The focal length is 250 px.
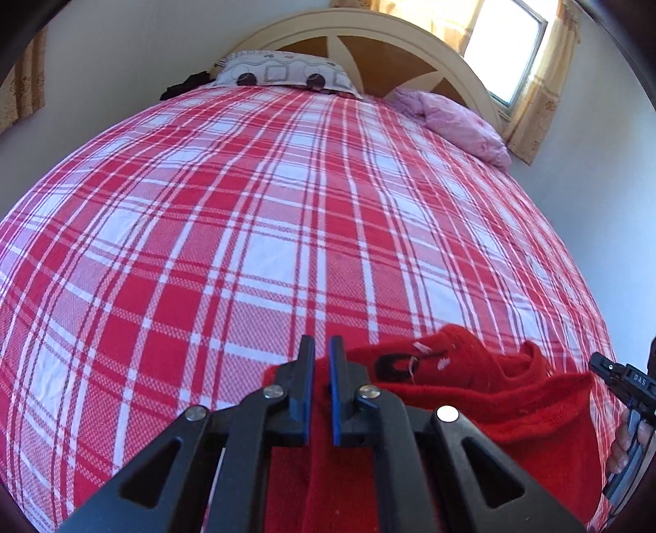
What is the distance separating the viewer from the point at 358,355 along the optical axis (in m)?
0.15

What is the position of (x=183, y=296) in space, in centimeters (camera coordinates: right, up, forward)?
(-10.1, -1.3, 16.3)

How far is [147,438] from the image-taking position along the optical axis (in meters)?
0.10

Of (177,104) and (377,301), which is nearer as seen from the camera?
(377,301)

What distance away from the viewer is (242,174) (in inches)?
10.97

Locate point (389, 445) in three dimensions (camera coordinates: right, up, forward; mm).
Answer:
(18, -43, 52)

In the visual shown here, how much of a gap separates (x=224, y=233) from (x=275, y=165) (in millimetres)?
155

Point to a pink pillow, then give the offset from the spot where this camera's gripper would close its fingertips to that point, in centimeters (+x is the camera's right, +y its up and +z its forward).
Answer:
[459,123], offset (57.6, 67.7, 64.1)

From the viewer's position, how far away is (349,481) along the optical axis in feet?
0.31

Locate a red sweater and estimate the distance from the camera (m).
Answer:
(504, 414), 0.142 m

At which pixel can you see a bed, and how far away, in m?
(254,230), 0.218 m

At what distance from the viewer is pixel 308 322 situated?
0.17 metres

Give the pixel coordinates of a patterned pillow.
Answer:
(283, 74)

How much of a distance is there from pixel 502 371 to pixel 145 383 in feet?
0.88

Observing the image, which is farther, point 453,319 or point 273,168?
point 273,168

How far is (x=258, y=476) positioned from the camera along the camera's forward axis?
0.137ft

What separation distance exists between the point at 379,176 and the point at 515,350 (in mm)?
319

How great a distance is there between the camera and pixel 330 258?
0.710 feet

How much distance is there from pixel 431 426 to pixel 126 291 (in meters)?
0.21

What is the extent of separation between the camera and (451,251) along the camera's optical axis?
0.934 ft

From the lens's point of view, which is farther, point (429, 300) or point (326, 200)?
point (326, 200)
